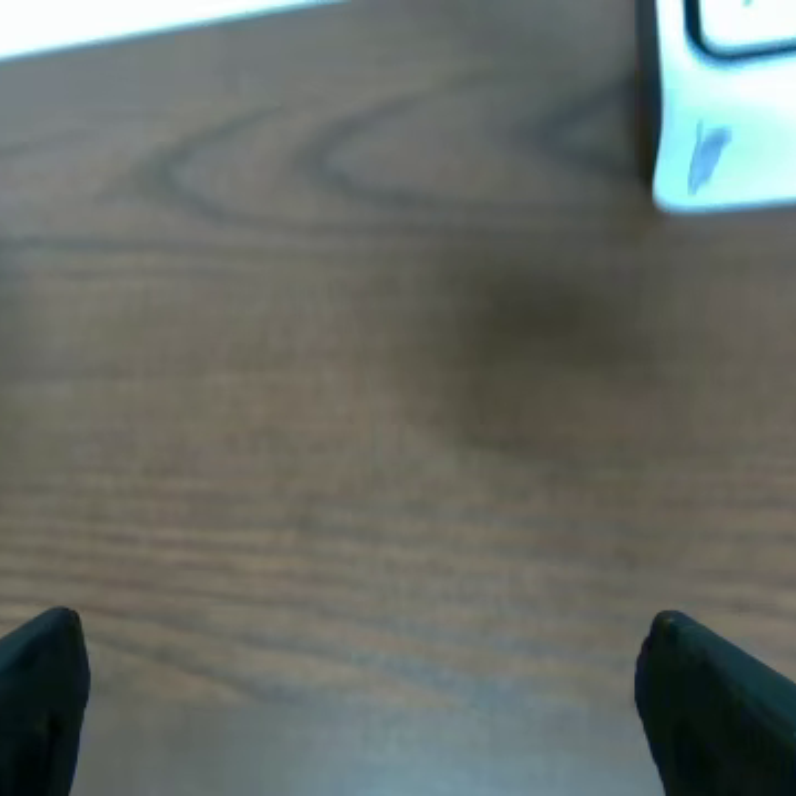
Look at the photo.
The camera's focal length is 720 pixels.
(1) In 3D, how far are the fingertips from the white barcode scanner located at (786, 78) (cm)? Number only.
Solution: 25.9
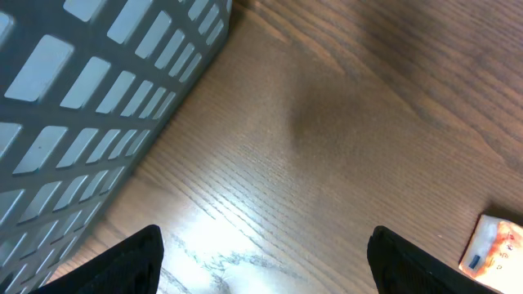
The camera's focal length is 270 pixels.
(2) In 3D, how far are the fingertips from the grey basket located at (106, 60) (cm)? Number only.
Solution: 10.5
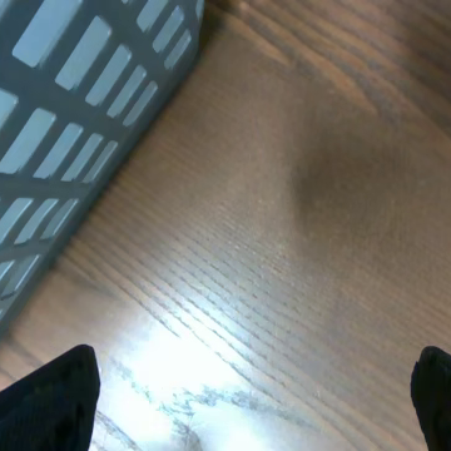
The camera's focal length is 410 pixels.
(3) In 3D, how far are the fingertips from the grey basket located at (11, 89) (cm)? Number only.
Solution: 10.5
